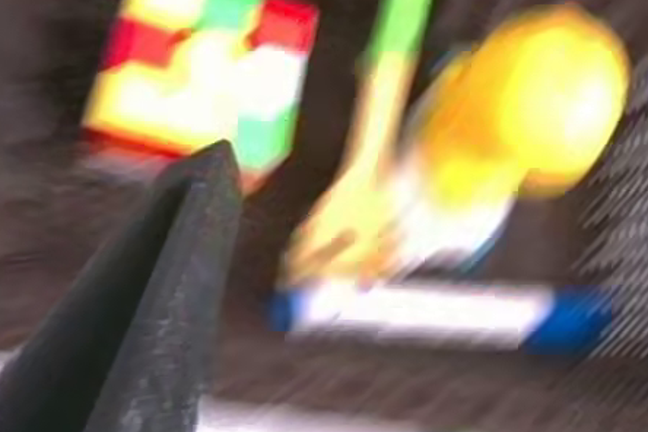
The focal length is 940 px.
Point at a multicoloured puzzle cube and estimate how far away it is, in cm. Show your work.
Location: (209, 37)
Endpoints: (106, 47), (297, 107)
Size in pixels = √((297 − 106)² + (107 − 47)²) = 200 px
Actual size ≈ 6.2 cm
Distance = focal length × actual size ÷ size in pixels = 940 × 6.2 ÷ 200 = 29.1 cm
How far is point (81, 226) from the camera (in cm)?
33.3
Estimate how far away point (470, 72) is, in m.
0.316
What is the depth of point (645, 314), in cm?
39.2
